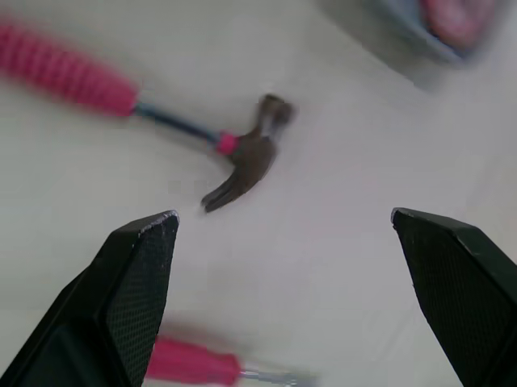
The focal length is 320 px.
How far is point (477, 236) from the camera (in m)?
0.07
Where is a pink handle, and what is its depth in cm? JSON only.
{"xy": [35, 60], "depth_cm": 12.1}
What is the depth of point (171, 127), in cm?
15.5
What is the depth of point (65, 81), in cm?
12.7
